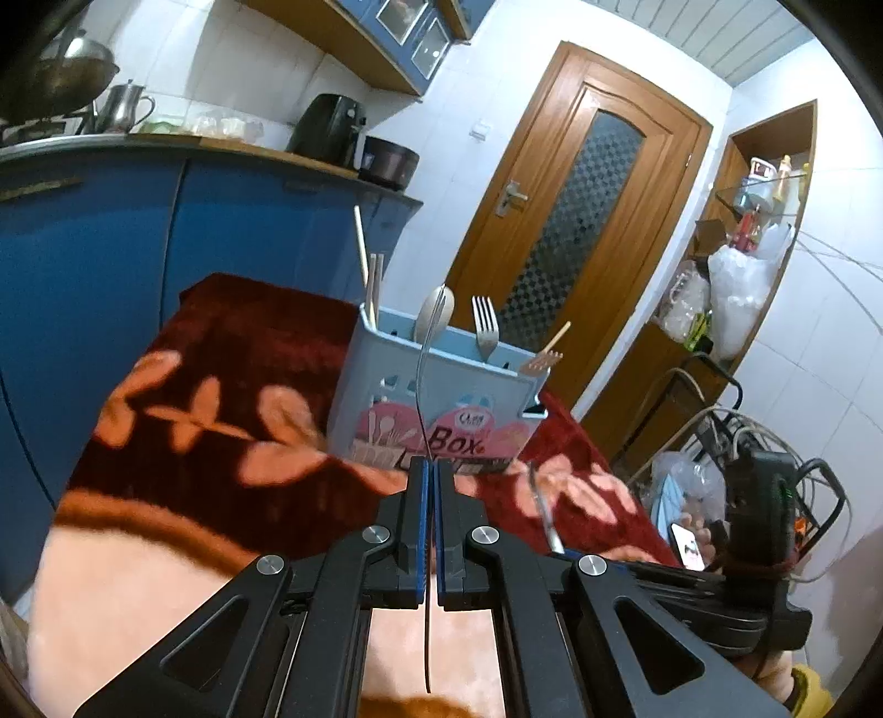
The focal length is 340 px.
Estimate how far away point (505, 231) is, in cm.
141.8
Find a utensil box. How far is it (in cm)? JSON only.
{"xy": [483, 412], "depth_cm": 27.0}
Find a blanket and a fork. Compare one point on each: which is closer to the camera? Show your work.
Blanket: pixel (203, 469), depth ≈ 18.7 cm
Fork: pixel (483, 310), depth ≈ 31.5 cm
Compare the depths: 18.7 < 31.5
Answer: blanket
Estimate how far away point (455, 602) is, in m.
0.066
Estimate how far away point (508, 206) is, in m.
1.373
